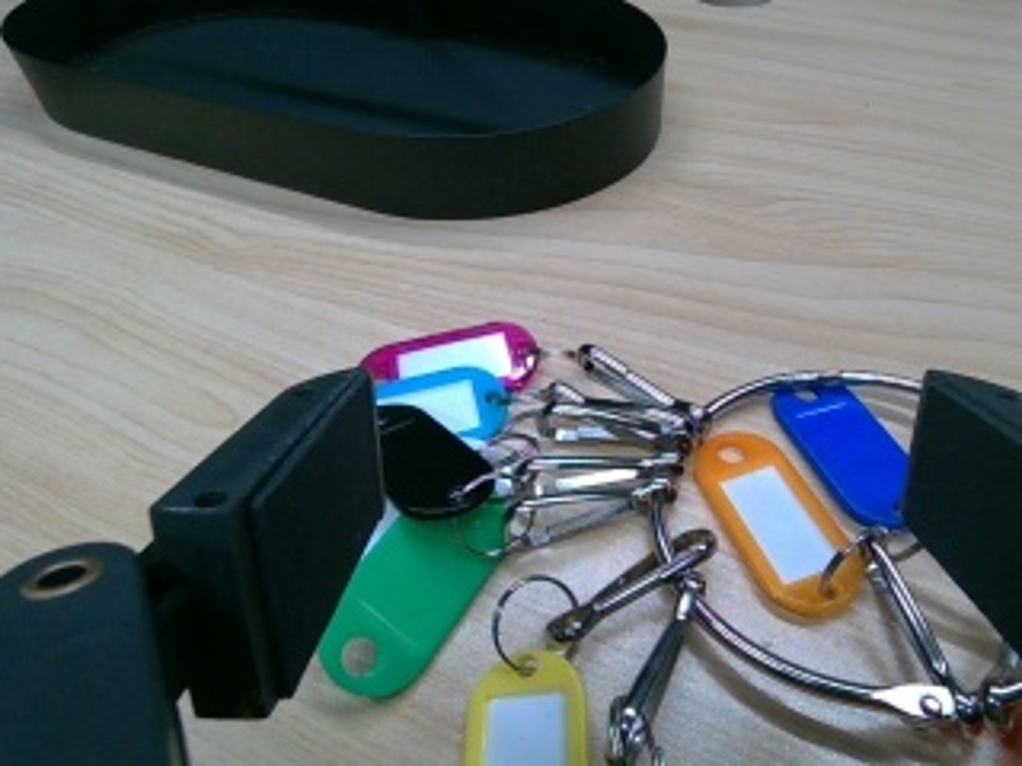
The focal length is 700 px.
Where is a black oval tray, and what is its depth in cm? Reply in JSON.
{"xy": [419, 110], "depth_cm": 29.4}
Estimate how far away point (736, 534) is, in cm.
14.6
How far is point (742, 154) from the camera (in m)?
0.27
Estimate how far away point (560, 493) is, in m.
0.15
